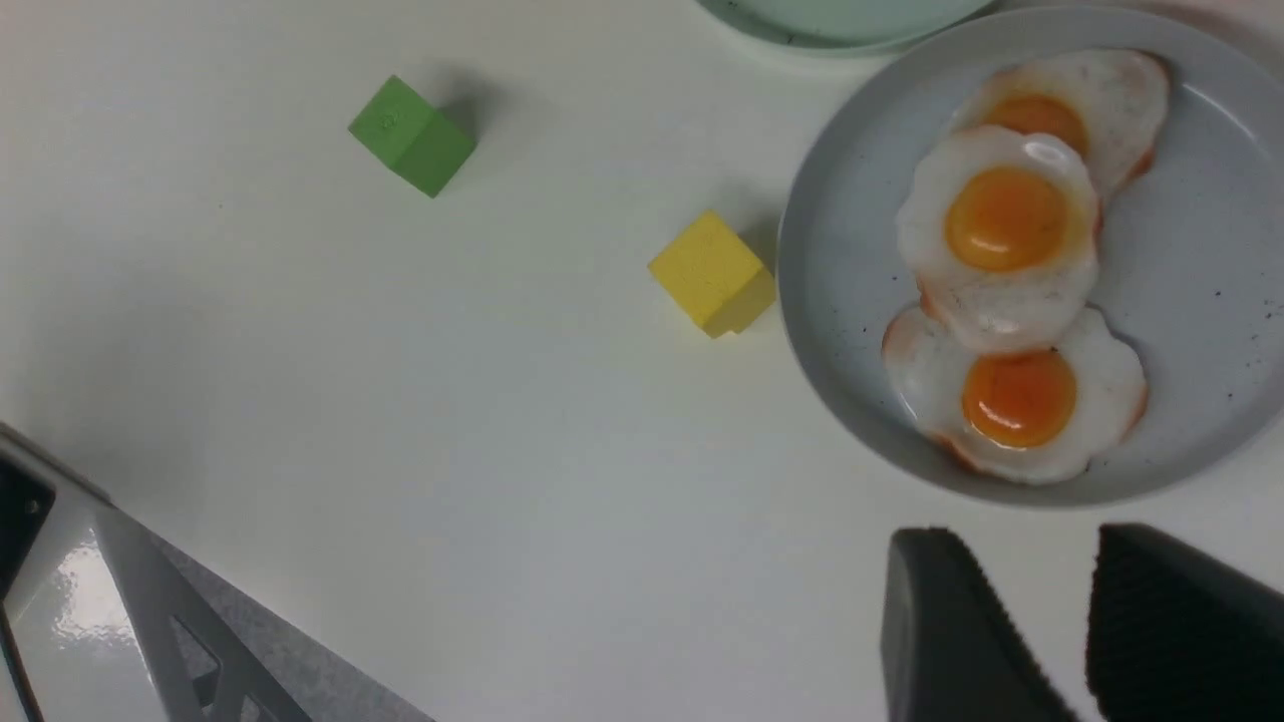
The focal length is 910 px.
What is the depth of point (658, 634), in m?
0.359
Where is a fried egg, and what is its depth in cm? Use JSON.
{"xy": [1027, 412], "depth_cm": 31.8}
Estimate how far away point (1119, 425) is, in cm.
31.0
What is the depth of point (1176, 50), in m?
0.327
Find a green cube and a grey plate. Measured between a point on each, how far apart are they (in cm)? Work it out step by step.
Green cube: at (403, 128), depth ≈ 41.3 cm
Grey plate: at (1188, 297), depth ≈ 31.7 cm
Gap across the image ≈ 31.1 cm
Depth gap = 41.3 - 31.7 = 9.6 cm
Straight-line distance = √(gap across the image² + depth gap²) = √(31.1² + 9.6²) = 32.5 cm
